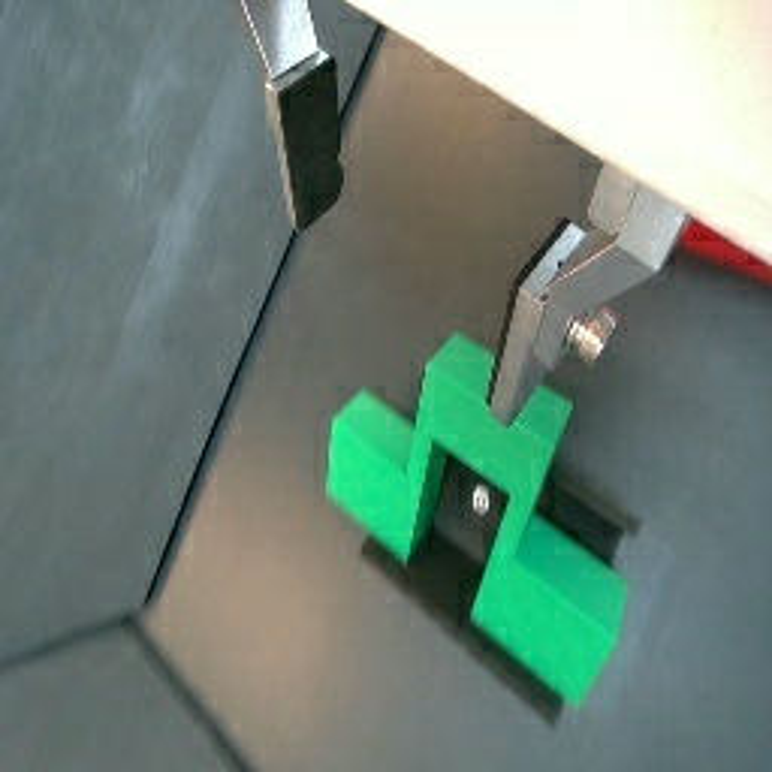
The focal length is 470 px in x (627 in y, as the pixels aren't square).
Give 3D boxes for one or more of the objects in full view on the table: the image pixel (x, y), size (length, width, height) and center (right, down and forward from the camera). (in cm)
- green plastic block: [547, 601]; [15.9, 9.5, 9.3]; [4.6, 4.1, 24.7] cm

